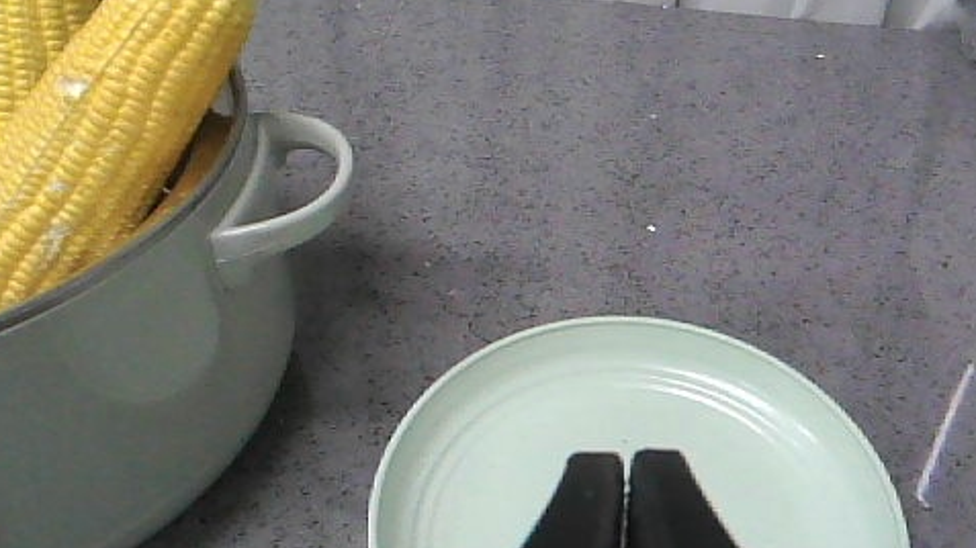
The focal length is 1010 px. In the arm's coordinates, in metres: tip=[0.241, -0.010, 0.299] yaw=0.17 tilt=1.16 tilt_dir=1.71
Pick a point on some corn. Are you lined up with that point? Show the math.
Corn: at (91, 146)
Where the gripper would land if it went straight down: below the image
Gap right in the image ≈ -0.161 m
Gap up in the image ≈ 0.196 m
Image right, in the arm's axes = (cos(yaw), sin(yaw)) = (cos(0.17), sin(0.17)) = (0.986, 0.169)
Image up, in the arm's axes = (-sin(yaw), cos(yaw)) = (-0.169, 0.986)
Move = gap right · image right + gap up · image up = -0.161 · (0.986, 0.169) + 0.196 · (-0.169, 0.986) = (-0.192, 0.166) m
Goal = tip + move = (0.241, -0.010) + (-0.192, 0.166) = (0.049, 0.156) m
Distance to move = √((-0.192)² + 0.166²) = 0.254 m
Lined up (within 0.02 m)? 0.254 ≥ 0.02, so no
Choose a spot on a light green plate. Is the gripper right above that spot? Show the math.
Light green plate: at (790, 477)
Where the gripper would land if it went straight down: below the image
Gap right in the image ≈ 0.089 m
Gap up in the image ≈ 0.169 m
Image right, in the arm's axes = (cos(yaw), sin(yaw)) = (cos(0.17), sin(0.17)) = (0.986, 0.169)
Image up, in the arm's axes = (-sin(yaw), cos(yaw)) = (-0.169, 0.986)
Move = gap right · image right + gap up · image up = 0.089 · (0.986, 0.169) + 0.169 · (-0.169, 0.986) = (0.059, 0.182) m
Goal = tip + move = (0.241, -0.010) + (0.059, 0.182) = (0.300, 0.172) m
Distance to move = √(0.059² + 0.182²) = 0.191 m
Lined up (within 0.02 m)? 0.191 ≥ 0.02, so no
